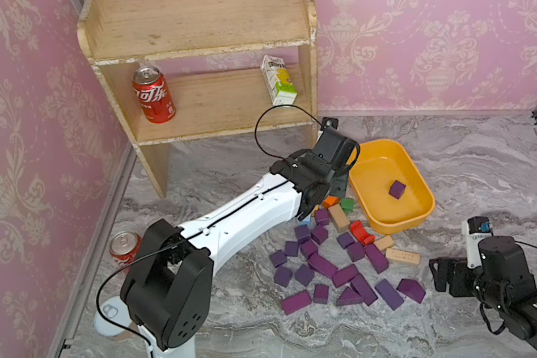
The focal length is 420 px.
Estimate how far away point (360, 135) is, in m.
1.189
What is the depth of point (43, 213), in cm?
85.2
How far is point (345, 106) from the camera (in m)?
1.246
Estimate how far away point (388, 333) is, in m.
0.845
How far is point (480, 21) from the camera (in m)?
1.031
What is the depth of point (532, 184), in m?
1.076
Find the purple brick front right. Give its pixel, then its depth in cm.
(392, 298), 88.7 cm
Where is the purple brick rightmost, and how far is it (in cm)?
(411, 289), 88.0 cm
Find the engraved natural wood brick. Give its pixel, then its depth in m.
(391, 255), 0.941 m
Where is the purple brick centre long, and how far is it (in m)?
(322, 266), 0.924 m
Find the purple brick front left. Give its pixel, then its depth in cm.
(290, 304), 88.1 cm
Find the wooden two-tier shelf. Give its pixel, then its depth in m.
(178, 65), 1.145 m
